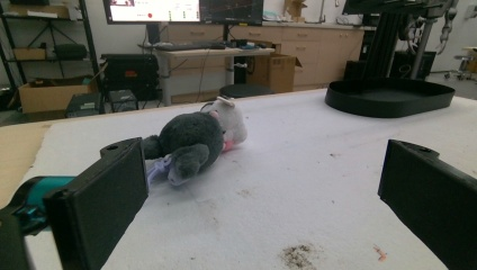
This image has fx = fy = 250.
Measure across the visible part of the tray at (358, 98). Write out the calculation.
True size ~ 25.0 cm
Edge pixels: (325, 97), (452, 97)
Size in the image = 452 - 325 = 127 px
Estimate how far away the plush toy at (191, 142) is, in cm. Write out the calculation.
True size ~ 5.6 cm
Edge pixels: (174, 118), (209, 166)
Size in the image = sqrt((209 - 174)**2 + (166 - 118)**2) = 59 px
Distance = focal length * true size / size in the image = 250 * 5.6 / 59 = 23.7 cm
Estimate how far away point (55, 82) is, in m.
2.19
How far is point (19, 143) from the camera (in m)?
0.32
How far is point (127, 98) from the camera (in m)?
1.61
